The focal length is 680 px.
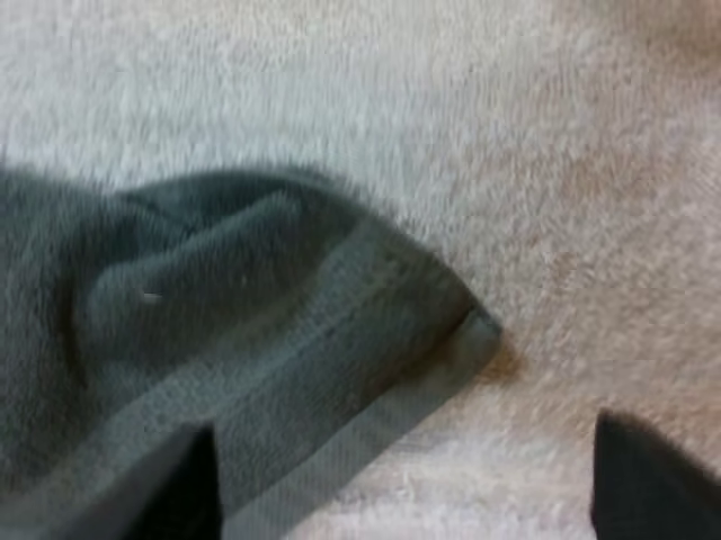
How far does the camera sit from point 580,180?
256 millimetres

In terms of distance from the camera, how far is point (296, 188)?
0.878 feet

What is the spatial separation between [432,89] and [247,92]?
0.074m

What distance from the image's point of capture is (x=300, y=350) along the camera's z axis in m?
0.250

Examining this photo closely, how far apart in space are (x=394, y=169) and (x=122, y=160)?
0.367ft

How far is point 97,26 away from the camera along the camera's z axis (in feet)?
0.946

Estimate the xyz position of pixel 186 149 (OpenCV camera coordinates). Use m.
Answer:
(-0.074, -0.054, 0.278)

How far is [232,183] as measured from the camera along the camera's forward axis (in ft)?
0.891

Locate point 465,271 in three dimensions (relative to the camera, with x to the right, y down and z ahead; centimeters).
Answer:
(3.7, -0.4, 25.9)

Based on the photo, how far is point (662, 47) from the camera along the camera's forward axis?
257 millimetres

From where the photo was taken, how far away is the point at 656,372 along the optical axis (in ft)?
0.811

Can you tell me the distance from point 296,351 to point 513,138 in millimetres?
114

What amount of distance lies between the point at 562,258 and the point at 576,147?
0.042 meters

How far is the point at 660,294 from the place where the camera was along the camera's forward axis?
0.249 meters

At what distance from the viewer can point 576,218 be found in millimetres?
255

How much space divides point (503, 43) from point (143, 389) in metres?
0.186

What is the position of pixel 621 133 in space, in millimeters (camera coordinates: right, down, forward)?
(94, -55, 256)

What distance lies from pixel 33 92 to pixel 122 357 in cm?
12.6
